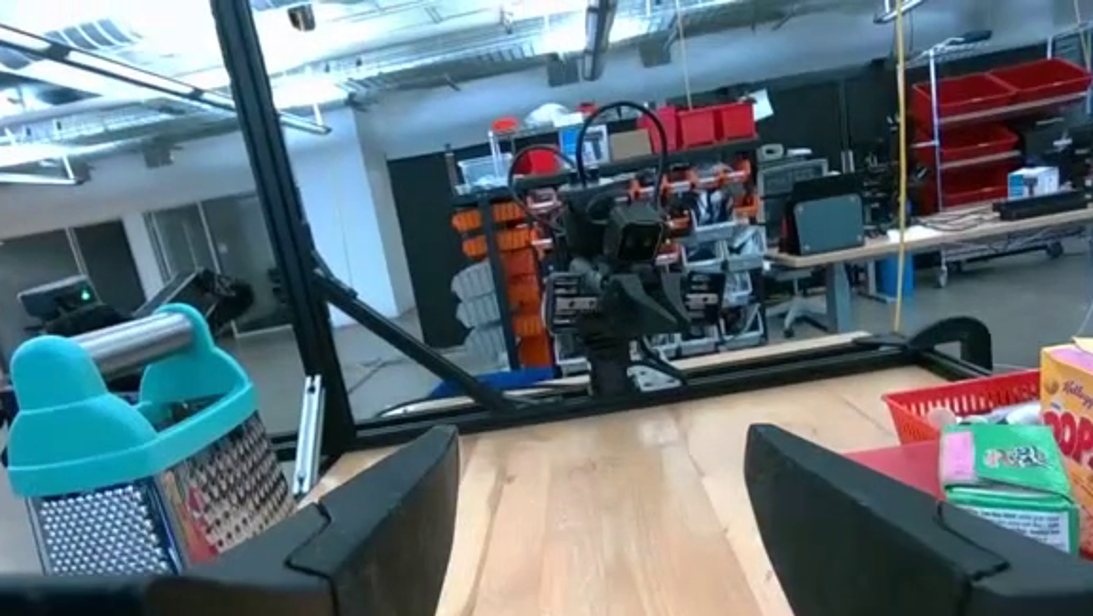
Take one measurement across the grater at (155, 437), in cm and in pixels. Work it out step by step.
True size ≈ 11.8 cm
Endpoints: (13, 488), (254, 403)
Size in the image = sqrt((254 - 13)^2 + (488 - 403)^2) = 256 px
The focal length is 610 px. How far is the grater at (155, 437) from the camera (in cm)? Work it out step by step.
Distance from the camera = focal length * true size / size in the image = 610 * 11.8 / 256 = 28.1 cm
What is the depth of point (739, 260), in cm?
222.6
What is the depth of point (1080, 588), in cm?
5.2
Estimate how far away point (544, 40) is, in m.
4.688
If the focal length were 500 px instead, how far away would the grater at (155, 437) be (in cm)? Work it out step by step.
Distance from the camera = focal length * true size / size in the image = 500 * 11.8 / 256 = 23.0 cm
